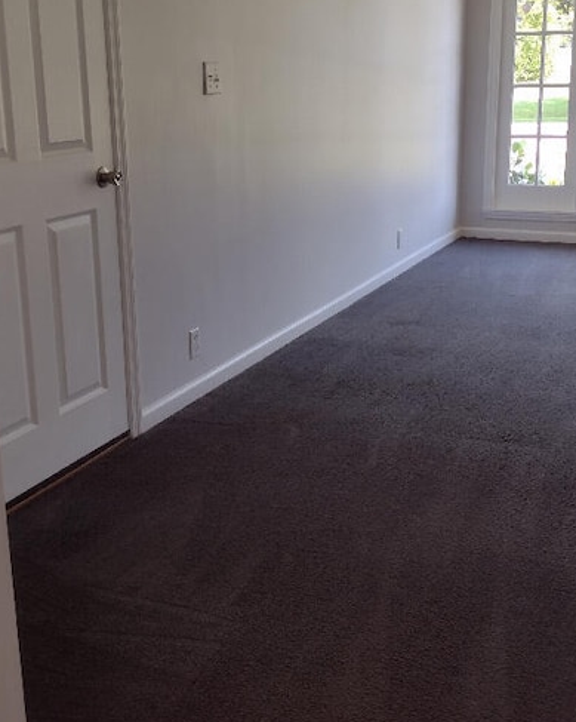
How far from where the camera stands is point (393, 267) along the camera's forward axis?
18.2ft

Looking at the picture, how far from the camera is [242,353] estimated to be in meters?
3.91

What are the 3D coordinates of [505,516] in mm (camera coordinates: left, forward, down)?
(-618, 2657, 439)

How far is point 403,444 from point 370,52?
8.37 feet

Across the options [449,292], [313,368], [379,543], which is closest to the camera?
[379,543]

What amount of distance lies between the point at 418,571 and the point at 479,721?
22.0 inches

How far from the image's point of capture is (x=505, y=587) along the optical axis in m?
2.31

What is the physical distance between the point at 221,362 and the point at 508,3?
401cm

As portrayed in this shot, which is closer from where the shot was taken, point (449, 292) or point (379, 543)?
point (379, 543)

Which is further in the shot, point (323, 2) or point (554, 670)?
point (323, 2)

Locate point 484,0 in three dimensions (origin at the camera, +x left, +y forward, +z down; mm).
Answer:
(-1382, 6341, -2524)

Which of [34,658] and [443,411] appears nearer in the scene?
[34,658]

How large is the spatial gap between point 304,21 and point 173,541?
255 cm

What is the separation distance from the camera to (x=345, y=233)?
484cm

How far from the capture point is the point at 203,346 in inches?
142

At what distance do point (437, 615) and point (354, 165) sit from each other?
3090mm

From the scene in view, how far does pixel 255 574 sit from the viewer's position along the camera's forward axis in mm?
2381

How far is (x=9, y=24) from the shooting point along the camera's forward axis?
2489 millimetres

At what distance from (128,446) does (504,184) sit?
4.41 m

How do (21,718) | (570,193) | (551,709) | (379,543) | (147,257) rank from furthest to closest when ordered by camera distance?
(570,193) > (147,257) > (379,543) > (551,709) > (21,718)

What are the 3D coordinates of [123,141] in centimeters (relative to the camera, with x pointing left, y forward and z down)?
(53, 296, -71)

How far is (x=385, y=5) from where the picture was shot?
494cm

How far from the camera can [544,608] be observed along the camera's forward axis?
7.30 feet
